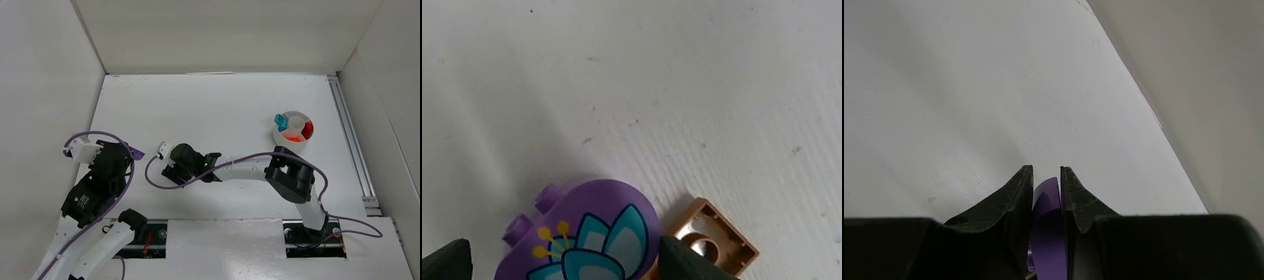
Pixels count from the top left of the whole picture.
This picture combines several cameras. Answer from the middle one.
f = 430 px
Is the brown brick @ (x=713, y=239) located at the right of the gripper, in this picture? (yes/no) yes
